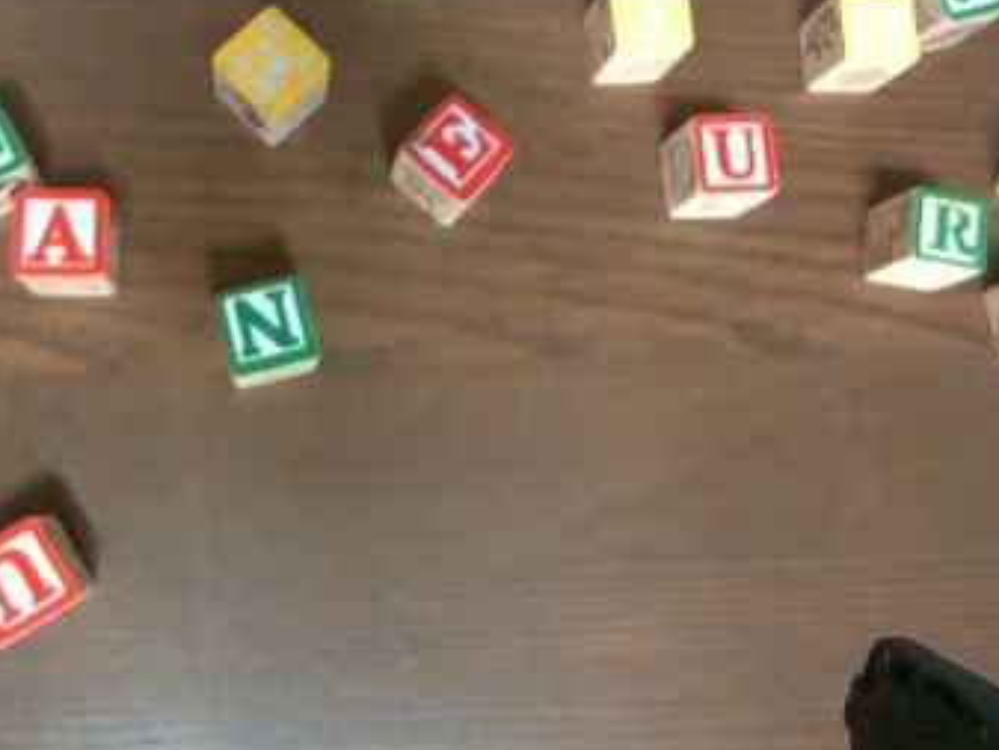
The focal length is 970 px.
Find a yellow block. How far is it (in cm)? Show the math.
Position in the image: (271, 66)
Opposite edges: (233, 37), (310, 115)
Apparent size = sqrt((310 - 233)^2 + (115 - 37)^2) = 110 px
Physical size: about 3.8 cm
Depth = focal length * physical size / apparent size = 970 * 3.8 / 110 = 33.5 cm
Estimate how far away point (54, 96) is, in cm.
35.2
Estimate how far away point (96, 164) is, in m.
0.350
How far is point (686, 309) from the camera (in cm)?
36.7
